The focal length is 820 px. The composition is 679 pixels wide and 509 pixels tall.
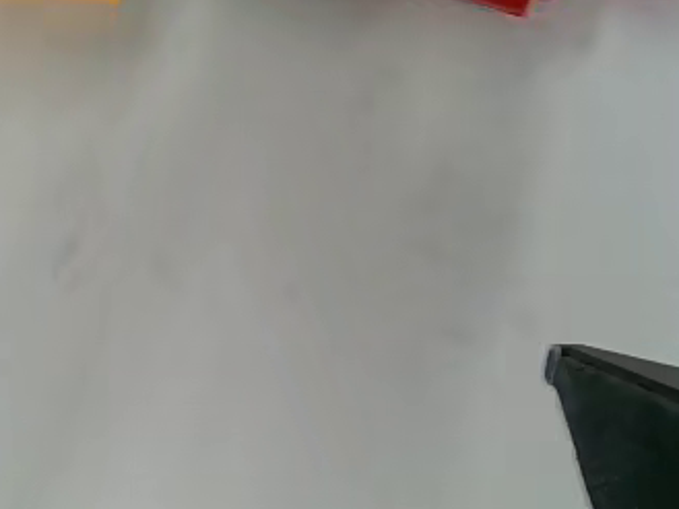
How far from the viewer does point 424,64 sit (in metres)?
0.218

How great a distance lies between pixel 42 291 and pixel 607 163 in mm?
142

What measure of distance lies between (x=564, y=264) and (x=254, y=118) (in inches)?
3.27

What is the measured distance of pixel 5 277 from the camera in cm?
18.3

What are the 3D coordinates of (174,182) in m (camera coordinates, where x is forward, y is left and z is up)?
(0.197, 0.040, 0.018)

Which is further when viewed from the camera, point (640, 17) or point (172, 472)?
point (640, 17)

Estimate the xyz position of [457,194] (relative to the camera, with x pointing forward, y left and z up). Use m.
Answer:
(0.206, -0.028, 0.014)

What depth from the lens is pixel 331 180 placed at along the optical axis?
203mm

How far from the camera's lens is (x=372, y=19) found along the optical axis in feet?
0.724

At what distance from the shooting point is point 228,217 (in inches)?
7.71

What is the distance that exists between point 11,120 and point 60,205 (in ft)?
0.088

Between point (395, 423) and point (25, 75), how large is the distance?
0.126m

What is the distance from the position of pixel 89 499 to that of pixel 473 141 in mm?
127

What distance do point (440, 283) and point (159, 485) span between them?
8.0 cm

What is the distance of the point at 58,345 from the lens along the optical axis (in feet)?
0.589

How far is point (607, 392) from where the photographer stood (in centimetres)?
9.4

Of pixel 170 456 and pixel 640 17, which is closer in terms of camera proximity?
pixel 170 456

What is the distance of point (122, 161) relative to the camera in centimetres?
19.7

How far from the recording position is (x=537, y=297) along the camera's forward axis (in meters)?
0.198

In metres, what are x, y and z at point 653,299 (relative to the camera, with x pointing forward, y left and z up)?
(0.201, -0.073, -0.011)
